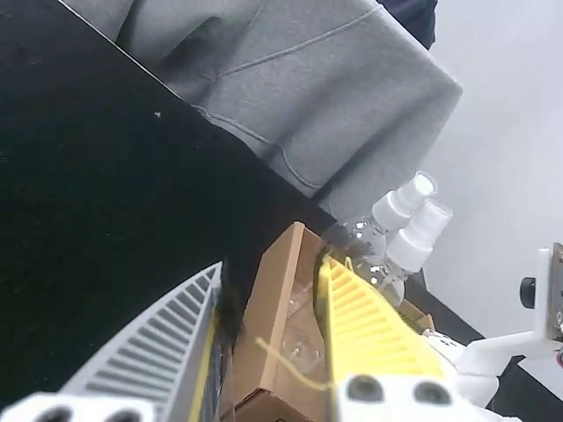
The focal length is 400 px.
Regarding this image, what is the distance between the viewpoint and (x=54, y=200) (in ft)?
0.818

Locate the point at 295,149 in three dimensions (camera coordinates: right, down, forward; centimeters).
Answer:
(3.6, -9.1, 62.0)

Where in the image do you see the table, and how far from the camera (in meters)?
(87, 176), 0.279 meters

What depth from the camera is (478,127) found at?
1.318 meters

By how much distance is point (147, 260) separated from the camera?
0.867 ft

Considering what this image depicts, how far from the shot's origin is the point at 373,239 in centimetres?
26.0

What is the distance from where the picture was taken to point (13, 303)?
0.196 m

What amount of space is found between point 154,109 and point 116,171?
0.361 feet

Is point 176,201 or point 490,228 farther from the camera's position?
point 490,228

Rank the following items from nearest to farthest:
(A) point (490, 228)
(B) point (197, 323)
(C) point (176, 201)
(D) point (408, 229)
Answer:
(B) point (197, 323) < (D) point (408, 229) < (C) point (176, 201) < (A) point (490, 228)

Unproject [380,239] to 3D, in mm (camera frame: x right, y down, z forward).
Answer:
(70, 21, 258)

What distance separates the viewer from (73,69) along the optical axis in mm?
346

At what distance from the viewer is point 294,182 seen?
0.639m

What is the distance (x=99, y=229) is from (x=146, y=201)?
0.049m

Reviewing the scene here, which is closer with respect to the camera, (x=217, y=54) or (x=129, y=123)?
(x=129, y=123)

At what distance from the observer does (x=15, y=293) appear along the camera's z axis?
20.0cm

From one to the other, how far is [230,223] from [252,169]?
0.338 feet

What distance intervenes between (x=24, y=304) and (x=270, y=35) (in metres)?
0.458
